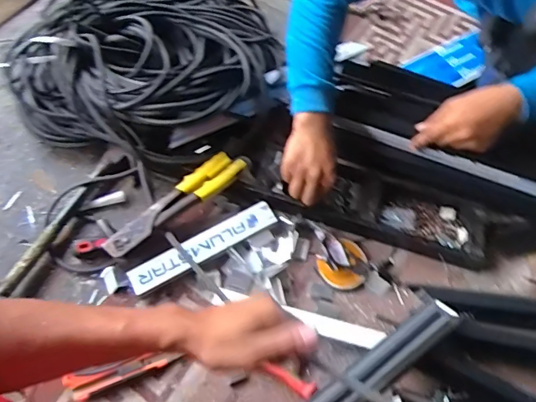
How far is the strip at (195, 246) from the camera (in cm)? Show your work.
Opposite edges: (131, 285), (272, 211)
True size parallel to the image plane ≈ 25.3 cm
Size in the image = sqrt((272 - 131)^2 + (285 - 211)^2) = 159 px
Focal length ≈ 470 px
Distance = focal length * true size / size in the image = 470 * 25.3 / 159 = 74.8 cm
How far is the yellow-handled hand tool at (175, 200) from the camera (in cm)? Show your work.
Opposite edges: (107, 254), (238, 158)
True size parallel to the image plane ≈ 26.1 cm
Size in the image = sqrt((238 - 107)^2 + (254 - 158)^2) = 162 px
Distance = focal length * true size / size in the image = 470 * 26.1 / 162 = 75.7 cm
